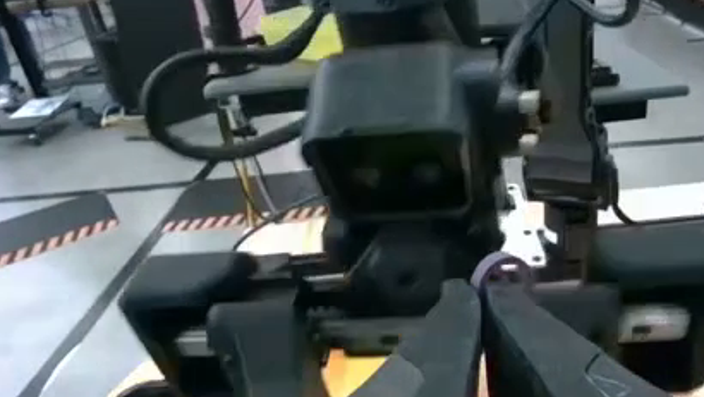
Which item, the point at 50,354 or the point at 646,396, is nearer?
the point at 646,396

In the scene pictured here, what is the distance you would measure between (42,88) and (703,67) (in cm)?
460.9

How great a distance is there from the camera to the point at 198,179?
10.186 ft

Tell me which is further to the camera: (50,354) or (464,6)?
(50,354)

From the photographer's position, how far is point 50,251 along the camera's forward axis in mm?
2631

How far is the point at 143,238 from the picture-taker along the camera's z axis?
2615mm

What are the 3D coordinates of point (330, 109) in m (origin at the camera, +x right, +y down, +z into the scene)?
(-0.005, -0.025, 0.157)

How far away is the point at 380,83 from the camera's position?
15.7 cm

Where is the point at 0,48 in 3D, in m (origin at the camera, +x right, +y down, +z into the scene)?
(-2.359, -1.014, 4.142)

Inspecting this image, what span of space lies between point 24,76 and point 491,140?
4.993m

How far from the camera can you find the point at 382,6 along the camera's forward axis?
19.2 cm

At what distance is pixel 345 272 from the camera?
185 mm

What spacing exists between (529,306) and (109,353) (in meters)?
2.084

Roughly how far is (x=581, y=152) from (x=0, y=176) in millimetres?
3767

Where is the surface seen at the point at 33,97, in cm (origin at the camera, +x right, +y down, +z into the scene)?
(-230.2, -73.9, 442.0)

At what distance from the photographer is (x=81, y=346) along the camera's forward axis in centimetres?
200.3

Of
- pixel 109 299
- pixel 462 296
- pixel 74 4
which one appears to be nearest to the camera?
pixel 462 296

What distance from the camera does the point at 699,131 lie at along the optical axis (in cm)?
262.9

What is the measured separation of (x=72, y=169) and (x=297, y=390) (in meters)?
3.662

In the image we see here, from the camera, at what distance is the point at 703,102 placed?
9.668ft

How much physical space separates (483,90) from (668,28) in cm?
515.5

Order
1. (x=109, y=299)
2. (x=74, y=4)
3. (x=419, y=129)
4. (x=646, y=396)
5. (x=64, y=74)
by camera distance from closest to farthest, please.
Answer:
(x=646, y=396) → (x=419, y=129) → (x=109, y=299) → (x=74, y=4) → (x=64, y=74)

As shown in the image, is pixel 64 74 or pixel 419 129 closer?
pixel 419 129
